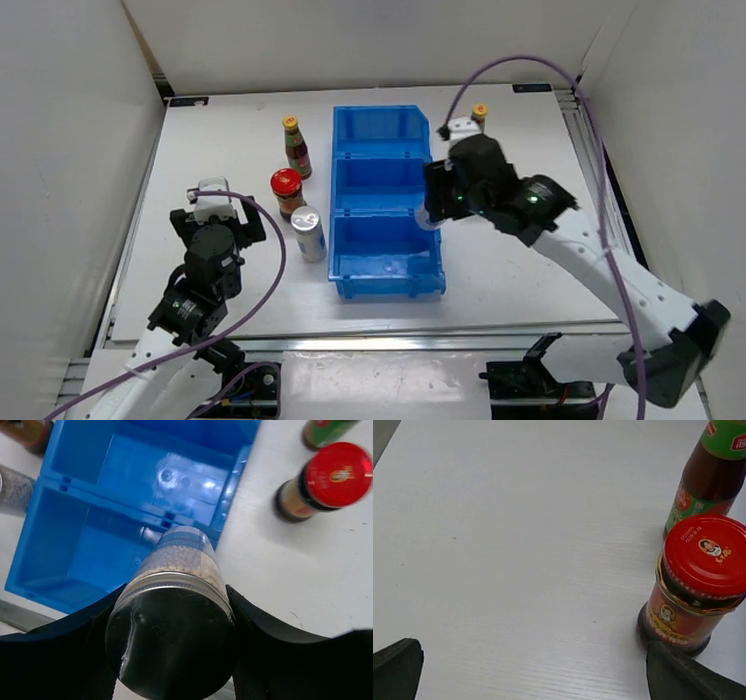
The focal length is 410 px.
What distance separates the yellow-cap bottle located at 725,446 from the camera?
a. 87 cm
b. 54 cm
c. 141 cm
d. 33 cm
d

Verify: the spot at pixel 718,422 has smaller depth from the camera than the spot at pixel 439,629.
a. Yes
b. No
a

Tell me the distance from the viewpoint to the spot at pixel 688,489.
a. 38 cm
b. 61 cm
a

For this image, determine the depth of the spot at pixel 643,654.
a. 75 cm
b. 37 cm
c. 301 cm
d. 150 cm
b

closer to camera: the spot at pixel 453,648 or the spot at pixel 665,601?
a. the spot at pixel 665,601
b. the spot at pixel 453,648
a

